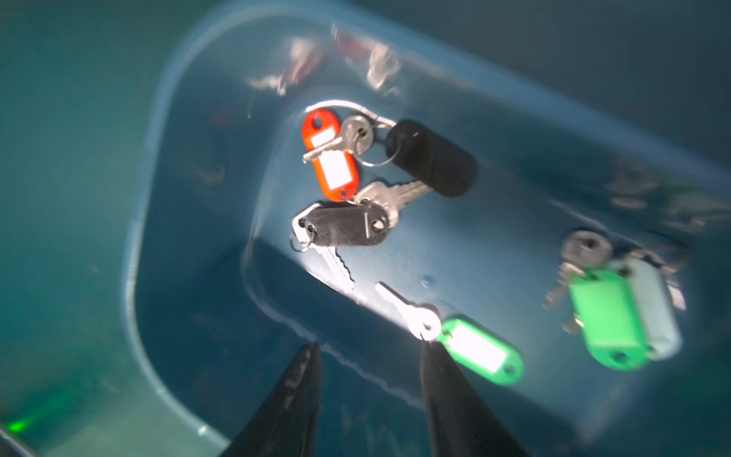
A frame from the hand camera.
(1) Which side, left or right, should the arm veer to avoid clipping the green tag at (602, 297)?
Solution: left
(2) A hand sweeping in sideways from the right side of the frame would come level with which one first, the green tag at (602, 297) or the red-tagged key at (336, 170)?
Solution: the green tag
